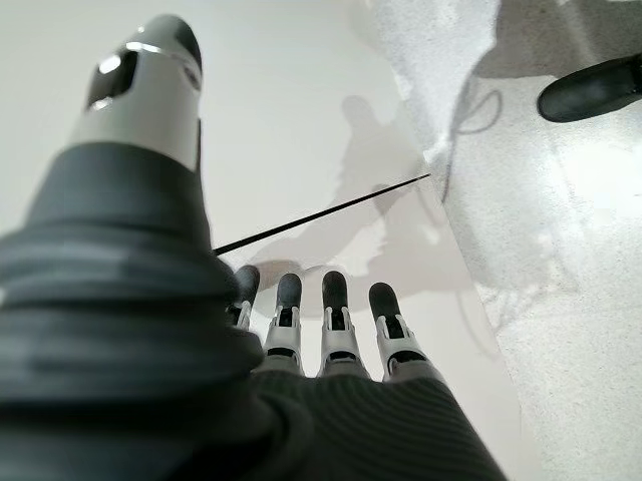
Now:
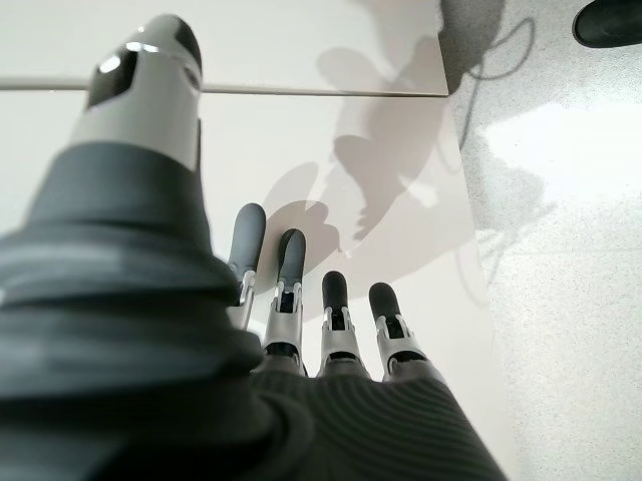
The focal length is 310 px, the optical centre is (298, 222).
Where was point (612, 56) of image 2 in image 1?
[577, 127]
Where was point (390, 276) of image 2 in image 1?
hidden
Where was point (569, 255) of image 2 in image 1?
[580, 315]
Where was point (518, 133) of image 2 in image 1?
[503, 200]
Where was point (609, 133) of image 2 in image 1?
[591, 195]
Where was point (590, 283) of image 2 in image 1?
[607, 343]
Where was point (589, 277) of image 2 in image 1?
[605, 337]
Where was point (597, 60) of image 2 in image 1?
[564, 131]
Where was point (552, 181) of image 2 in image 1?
[546, 243]
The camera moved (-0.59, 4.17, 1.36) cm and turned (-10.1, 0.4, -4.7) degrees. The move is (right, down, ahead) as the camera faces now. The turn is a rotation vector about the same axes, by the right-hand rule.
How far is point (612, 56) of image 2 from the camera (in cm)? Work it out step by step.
Match in image 1: (577, 127)
Lens distortion: too large to triangulate
Estimated depth ≈ 45.0 cm
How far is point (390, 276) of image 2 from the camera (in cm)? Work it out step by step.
Match in image 1: hidden, so can't triangulate
Estimated depth ≈ 23.4 cm
